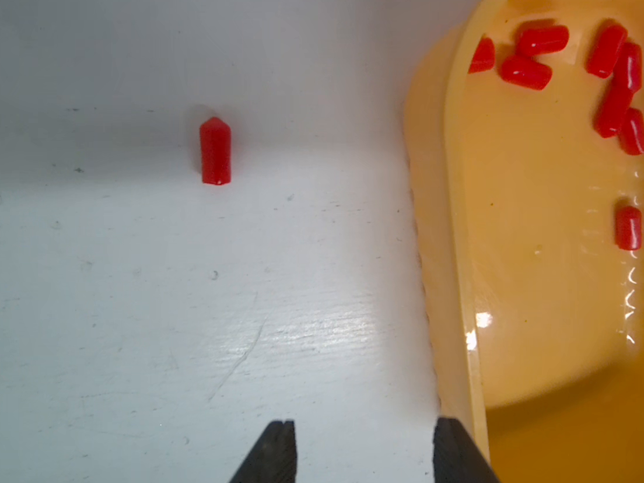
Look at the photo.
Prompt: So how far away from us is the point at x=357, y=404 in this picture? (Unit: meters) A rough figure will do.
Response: Approximately 0.21 m.

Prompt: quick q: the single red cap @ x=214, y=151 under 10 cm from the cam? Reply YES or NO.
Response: NO

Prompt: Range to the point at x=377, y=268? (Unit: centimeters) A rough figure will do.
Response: Estimated at 19 cm.

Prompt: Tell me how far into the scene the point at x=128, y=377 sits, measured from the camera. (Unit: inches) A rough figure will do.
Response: I'd estimate 7 in.

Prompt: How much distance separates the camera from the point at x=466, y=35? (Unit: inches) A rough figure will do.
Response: The depth is 4 in.

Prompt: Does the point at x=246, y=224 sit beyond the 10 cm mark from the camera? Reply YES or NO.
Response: YES

